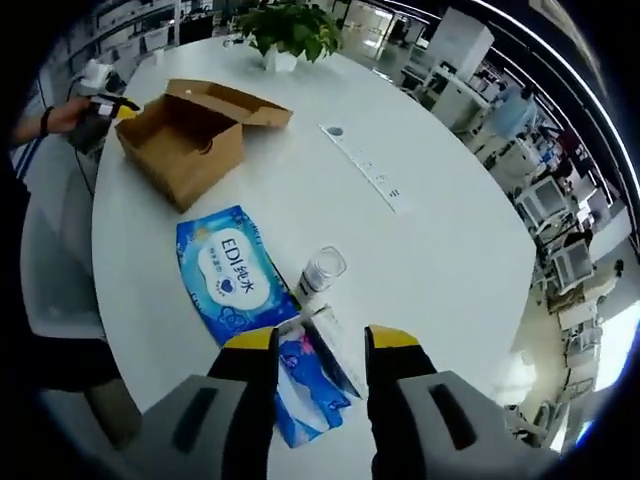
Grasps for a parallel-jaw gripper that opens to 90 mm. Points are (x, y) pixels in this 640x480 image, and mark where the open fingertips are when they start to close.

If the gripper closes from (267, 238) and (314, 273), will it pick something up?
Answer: No

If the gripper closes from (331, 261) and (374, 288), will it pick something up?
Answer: No

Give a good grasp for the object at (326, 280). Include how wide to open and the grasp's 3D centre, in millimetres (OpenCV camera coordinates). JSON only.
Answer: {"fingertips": [[298, 258], [342, 288]], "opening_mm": 53, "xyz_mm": [0, 36, 204]}

